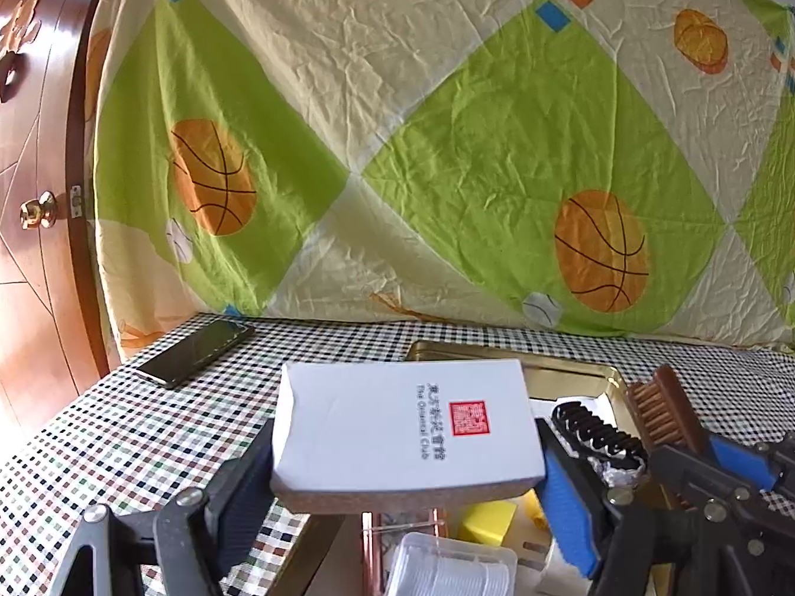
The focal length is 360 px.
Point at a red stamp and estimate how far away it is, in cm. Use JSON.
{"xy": [469, 419], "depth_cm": 9.8}
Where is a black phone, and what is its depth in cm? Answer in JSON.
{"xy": [210, 342], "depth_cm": 39.6}
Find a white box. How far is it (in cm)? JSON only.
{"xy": [371, 435], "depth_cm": 9.5}
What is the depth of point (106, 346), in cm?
47.6
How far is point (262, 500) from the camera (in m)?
0.084
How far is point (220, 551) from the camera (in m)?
0.060
